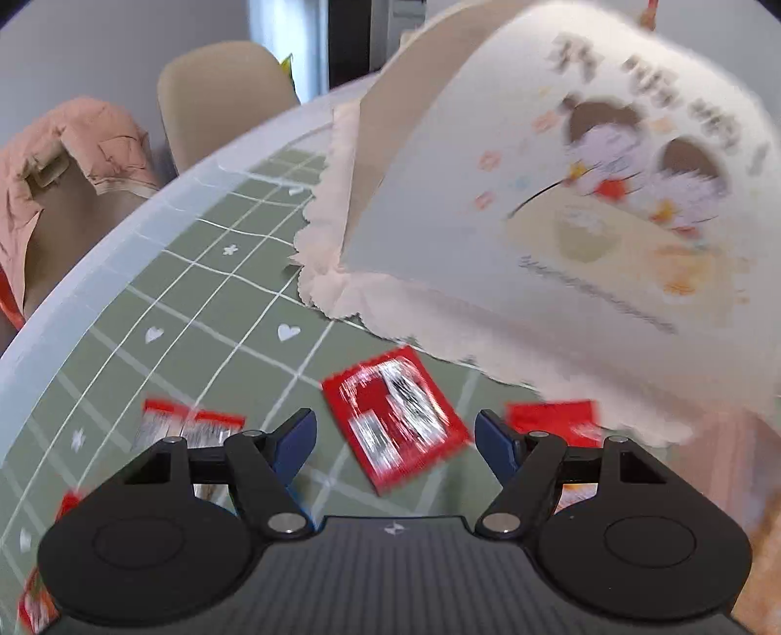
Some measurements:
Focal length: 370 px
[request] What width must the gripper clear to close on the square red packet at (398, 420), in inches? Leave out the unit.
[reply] 2.2
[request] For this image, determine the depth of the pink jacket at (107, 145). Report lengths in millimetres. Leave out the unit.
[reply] 582
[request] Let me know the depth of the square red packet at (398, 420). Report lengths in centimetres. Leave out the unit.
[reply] 18.0
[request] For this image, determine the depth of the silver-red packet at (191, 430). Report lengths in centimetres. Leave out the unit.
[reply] 17.0
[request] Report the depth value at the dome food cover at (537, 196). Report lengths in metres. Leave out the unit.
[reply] 0.190
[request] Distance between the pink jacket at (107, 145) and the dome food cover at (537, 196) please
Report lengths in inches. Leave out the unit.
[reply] 36.9
